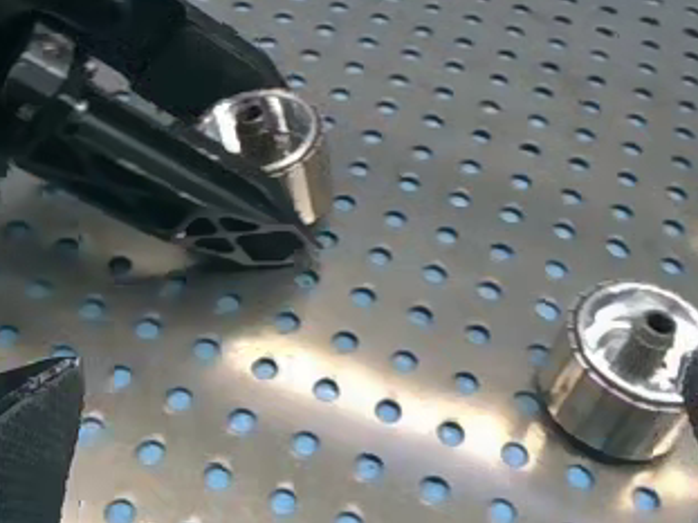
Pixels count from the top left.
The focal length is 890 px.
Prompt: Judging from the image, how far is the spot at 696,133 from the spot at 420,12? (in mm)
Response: 103 millimetres.

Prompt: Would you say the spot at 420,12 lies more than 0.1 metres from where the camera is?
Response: Yes.

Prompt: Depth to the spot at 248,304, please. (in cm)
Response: 22.4 centimetres.

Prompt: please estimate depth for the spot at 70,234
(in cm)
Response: 22.9 centimetres.

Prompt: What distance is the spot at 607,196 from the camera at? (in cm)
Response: 27.3 centimetres.

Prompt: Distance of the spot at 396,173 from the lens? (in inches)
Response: 10.4 inches.

